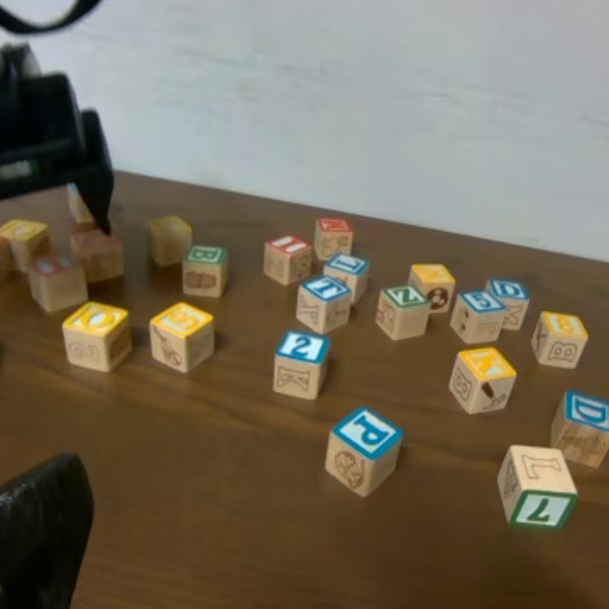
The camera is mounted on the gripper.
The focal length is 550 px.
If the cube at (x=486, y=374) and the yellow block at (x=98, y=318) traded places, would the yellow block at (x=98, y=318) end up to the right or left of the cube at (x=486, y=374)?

right

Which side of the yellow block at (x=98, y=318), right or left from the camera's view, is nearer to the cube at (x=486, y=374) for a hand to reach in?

right

